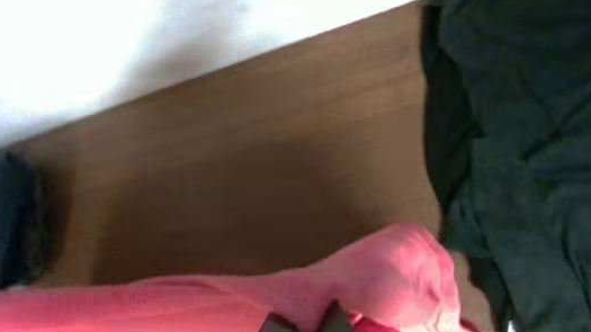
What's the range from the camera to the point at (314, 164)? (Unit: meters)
roughly 0.505 m
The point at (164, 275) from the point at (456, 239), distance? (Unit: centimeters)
roughly 42.6 cm
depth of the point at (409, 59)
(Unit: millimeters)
roughly 483 mm
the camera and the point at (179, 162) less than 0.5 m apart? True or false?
false
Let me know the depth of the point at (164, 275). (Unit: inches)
roughly 22.4 in
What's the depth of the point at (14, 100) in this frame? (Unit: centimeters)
roughly 62.9 cm
